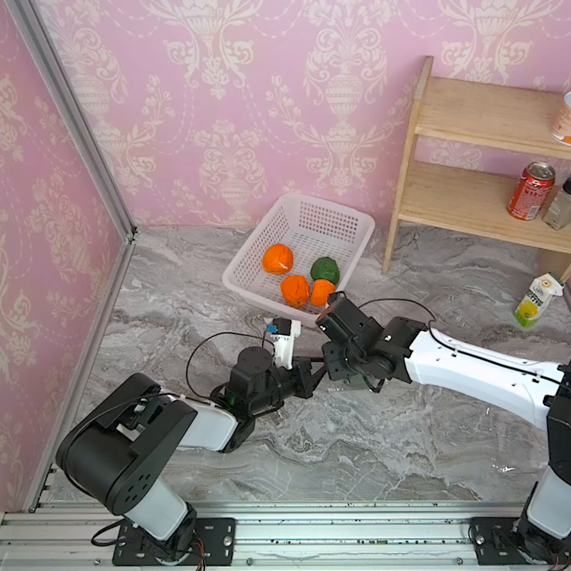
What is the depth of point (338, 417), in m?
0.90
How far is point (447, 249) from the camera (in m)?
1.19
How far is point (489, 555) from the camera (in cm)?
73.8
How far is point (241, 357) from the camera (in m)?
0.72
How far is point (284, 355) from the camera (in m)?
0.82
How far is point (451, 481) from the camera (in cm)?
81.8
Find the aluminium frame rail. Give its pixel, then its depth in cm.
(294, 556), 74.5 cm
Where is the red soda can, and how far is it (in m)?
(527, 198), 0.898 m
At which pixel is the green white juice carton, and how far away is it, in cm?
(543, 289), 93.5 cm
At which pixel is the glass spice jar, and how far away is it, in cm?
(560, 213), 89.8 cm
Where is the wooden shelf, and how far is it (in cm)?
(532, 205), 90.4 cm
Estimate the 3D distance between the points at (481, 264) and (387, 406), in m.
0.48
